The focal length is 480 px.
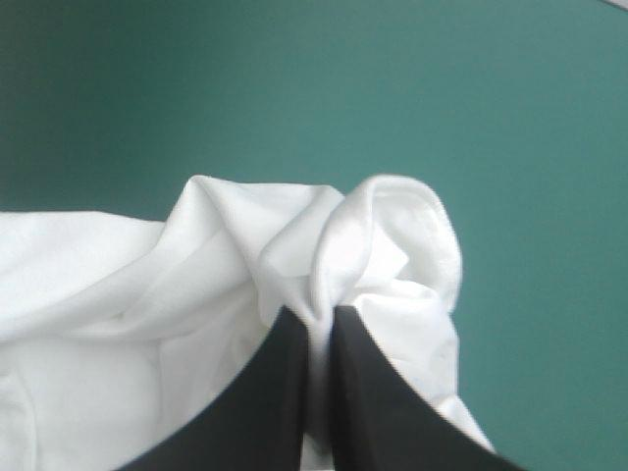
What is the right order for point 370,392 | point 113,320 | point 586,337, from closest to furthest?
1. point 370,392
2. point 113,320
3. point 586,337

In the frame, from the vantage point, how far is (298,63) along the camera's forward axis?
247mm

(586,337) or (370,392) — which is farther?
(586,337)

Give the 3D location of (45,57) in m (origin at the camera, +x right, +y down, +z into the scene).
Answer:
(-0.123, -0.072, 0.225)

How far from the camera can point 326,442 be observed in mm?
107

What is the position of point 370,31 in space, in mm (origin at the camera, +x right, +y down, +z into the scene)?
(30, -96, 259)

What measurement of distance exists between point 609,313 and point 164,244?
21.4cm

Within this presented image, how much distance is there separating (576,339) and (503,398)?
1.90 inches

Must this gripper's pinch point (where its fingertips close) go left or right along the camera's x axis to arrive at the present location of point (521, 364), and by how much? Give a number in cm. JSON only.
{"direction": "right", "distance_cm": 9.5}

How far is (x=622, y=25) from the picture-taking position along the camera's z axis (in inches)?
11.38

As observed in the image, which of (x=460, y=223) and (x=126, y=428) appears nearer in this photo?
(x=126, y=428)

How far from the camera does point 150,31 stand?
0.778 feet

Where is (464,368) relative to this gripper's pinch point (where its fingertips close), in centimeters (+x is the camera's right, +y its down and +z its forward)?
(6.8, 3.9, 10.0)

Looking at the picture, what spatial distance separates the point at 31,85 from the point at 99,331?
0.385 feet

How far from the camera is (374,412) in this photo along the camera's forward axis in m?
0.074

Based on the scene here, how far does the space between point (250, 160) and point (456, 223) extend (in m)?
0.105

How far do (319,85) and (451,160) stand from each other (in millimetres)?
77

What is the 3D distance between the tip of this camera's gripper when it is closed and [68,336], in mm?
117

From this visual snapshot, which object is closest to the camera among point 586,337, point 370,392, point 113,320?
point 370,392

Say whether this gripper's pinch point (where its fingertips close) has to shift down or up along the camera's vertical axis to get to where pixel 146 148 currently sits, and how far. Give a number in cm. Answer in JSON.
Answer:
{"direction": "up", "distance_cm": 6.2}

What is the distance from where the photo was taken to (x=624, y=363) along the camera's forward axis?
236 millimetres

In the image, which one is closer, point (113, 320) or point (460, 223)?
point (113, 320)

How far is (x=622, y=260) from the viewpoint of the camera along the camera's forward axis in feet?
0.819

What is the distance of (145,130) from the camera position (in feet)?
0.739

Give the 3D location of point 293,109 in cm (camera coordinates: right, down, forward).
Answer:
(-1.0, -5.1, 24.0)

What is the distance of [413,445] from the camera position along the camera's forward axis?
6.5 cm
